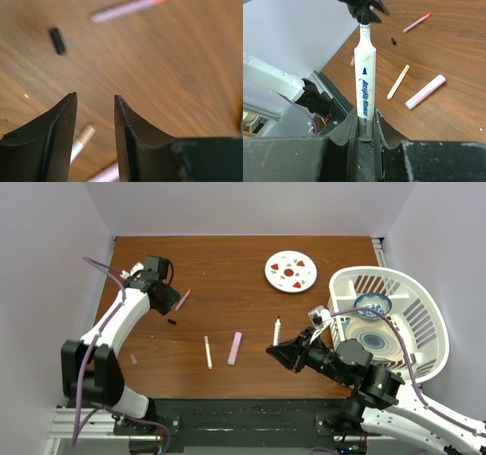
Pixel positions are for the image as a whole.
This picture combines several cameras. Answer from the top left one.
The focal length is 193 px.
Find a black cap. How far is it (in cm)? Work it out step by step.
Position in the image: (57, 40)
Edge pixels: (52, 27), (62, 55)
Span in pixels = √((62 − 52)² + (55 − 27)²) = 30 px
Real span ≈ 3.4 cm
Depth = focal length × real span / span in pixels = 193 × 3.4 / 30 = 21.9 cm
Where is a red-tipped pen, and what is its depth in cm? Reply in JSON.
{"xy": [129, 6], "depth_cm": 23.6}
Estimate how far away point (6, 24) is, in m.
0.209
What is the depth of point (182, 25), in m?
0.280
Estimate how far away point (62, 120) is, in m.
0.095
